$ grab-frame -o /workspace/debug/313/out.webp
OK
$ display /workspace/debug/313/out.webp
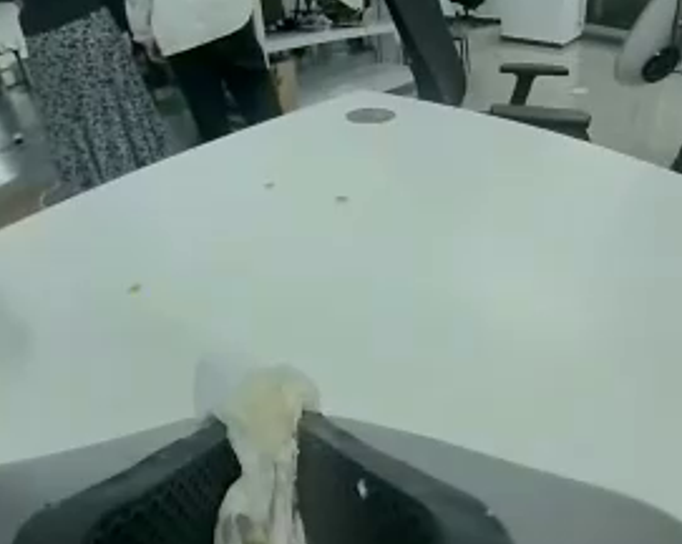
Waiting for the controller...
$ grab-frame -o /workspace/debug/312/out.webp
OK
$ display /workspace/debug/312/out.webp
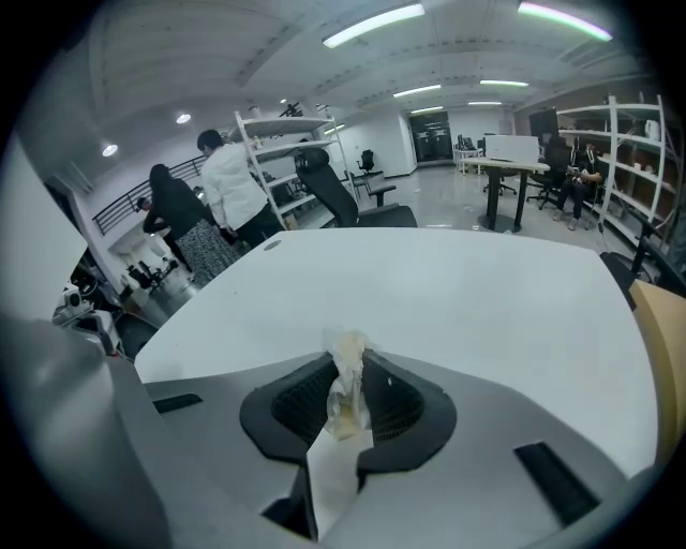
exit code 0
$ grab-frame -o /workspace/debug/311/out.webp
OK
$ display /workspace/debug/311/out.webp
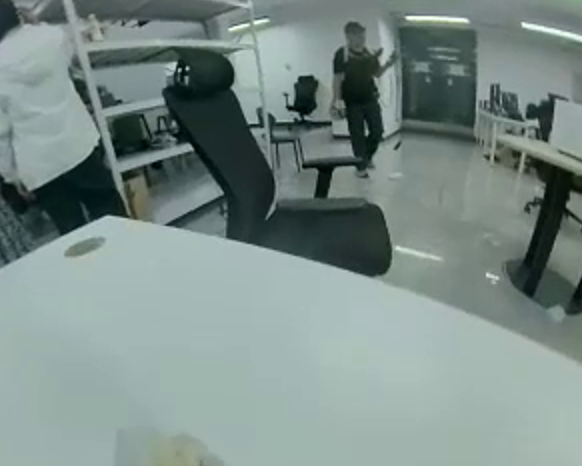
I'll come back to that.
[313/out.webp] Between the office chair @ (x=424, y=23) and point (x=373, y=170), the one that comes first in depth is point (x=373, y=170).
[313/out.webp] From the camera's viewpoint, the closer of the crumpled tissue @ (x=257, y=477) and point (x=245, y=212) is the crumpled tissue @ (x=257, y=477).
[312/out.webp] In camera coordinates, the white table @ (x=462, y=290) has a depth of 15.5 cm.
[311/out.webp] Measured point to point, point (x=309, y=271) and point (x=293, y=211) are 61.0 cm apart.
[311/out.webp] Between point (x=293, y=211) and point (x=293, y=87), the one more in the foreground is point (x=293, y=211).
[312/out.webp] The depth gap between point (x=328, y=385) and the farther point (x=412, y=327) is 4.9 cm.
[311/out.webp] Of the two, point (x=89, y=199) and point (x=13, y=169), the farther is point (x=89, y=199).
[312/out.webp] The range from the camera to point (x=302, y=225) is 273.4 cm.
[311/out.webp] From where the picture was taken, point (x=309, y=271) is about 26.9 cm away.
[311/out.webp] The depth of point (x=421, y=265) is 198.0 cm.
